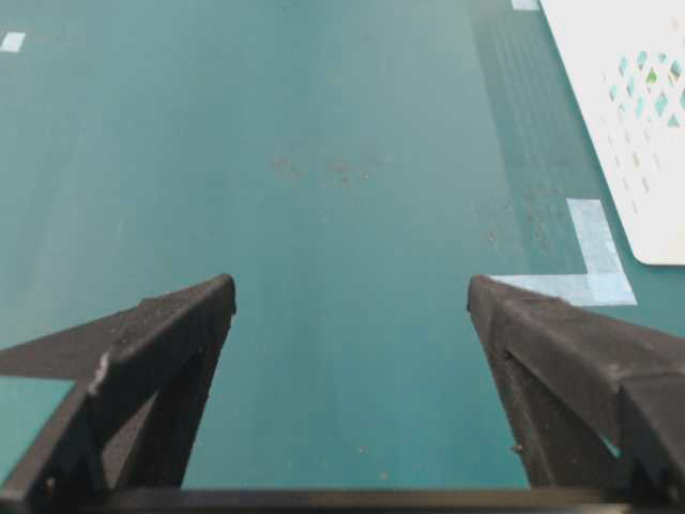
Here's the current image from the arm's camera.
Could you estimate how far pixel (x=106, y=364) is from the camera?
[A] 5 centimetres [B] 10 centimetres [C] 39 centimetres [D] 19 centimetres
B
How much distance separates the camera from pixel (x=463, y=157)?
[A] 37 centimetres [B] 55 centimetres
A
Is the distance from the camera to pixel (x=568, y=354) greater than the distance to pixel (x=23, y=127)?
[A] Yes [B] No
B
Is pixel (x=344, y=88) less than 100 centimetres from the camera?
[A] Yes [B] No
A
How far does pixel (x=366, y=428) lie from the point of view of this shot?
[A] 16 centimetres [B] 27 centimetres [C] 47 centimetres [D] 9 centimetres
B
